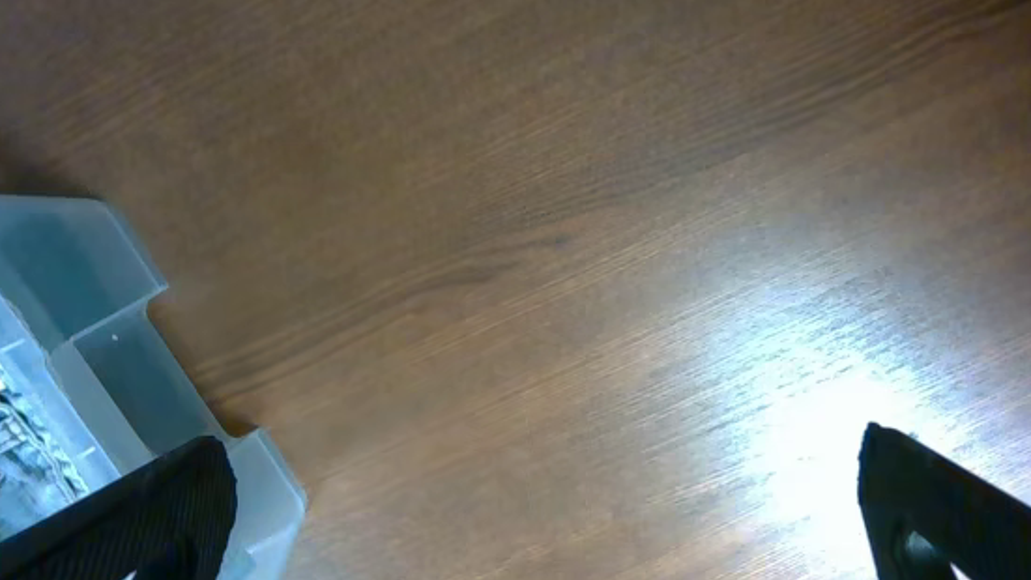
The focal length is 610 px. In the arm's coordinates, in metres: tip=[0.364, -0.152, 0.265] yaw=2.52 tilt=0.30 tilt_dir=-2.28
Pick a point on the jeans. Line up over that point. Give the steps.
Jeans: at (4, 481)
Going straight down, the gripper lands at: (509, 246)
Error right in the picture ≈ -0.237 m
Error up in the picture ≈ -0.101 m
Picture right, in the arm's axes = (cos(yaw), sin(yaw)) = (cos(2.52), sin(2.52)) = (-0.813, 0.582)
Picture up, in the arm's axes = (-sin(yaw), cos(yaw)) = (-0.582, -0.813)
Move = error right × picture right + error up × picture up = -0.237 × (-0.813, 0.582) + (-0.101) × (-0.582, -0.813) = (0.251, -0.056) m
New position = tip + move = (0.364, -0.152) + (0.251, -0.056) = (0.615, -0.208) m
Length of the move = √(0.251² + (-0.056)²) = 0.257 m
Lined up before moving (within 0.02 m)? 0.257 ≥ 0.02, so no
